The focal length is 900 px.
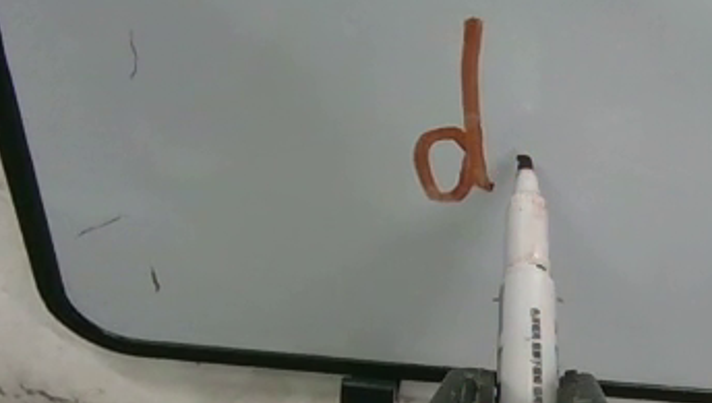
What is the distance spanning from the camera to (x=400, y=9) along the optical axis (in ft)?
0.568

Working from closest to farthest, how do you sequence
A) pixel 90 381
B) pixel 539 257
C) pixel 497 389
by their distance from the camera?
pixel 497 389, pixel 539 257, pixel 90 381

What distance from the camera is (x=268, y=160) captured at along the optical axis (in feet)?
0.654

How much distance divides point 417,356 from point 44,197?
91 mm

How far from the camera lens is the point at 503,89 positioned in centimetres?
17.9

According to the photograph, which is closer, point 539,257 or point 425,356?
point 539,257

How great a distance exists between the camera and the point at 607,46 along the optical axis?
0.170 metres

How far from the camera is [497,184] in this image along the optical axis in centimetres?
19.4

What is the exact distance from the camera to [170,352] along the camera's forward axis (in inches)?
9.46

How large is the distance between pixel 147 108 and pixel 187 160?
13 mm

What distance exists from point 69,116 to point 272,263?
0.169 ft

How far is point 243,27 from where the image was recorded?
182 mm

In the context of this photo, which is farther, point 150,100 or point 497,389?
point 150,100

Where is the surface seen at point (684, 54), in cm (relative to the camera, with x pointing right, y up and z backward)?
(6.3, 2.9, -16.8)

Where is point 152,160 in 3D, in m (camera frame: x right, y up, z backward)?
(-0.041, 0.008, -0.205)

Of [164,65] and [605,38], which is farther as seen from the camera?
[164,65]

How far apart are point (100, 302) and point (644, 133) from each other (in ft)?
0.447

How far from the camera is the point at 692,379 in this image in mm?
221

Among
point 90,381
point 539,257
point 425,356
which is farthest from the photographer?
point 90,381

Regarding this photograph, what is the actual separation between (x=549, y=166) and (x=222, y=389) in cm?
11.8

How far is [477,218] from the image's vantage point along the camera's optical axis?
20.0cm

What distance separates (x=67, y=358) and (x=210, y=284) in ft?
0.199

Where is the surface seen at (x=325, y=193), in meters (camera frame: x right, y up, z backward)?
(-0.006, 0.002, -0.202)
